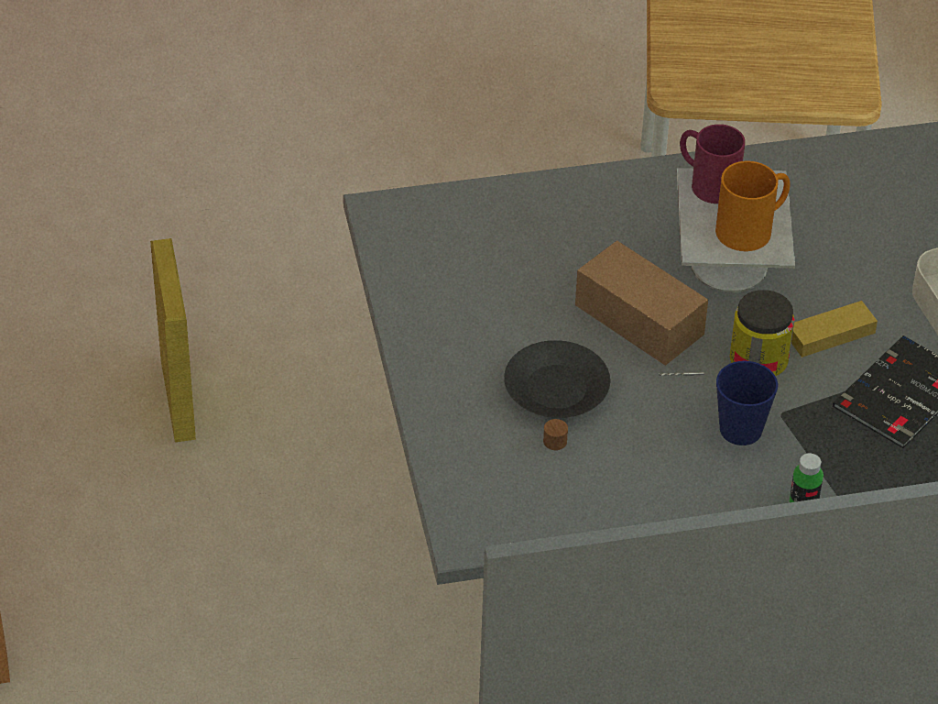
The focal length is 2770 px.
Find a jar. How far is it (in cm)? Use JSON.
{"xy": [763, 330], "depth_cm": 410.0}
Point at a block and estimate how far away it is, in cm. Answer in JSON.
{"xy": [833, 328], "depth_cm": 421.6}
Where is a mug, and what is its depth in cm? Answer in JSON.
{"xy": [748, 204], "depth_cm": 414.1}
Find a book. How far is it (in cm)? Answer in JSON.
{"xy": [895, 392], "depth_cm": 414.9}
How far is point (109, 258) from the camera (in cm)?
553.0
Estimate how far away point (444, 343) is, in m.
4.216
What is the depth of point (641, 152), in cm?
577.9
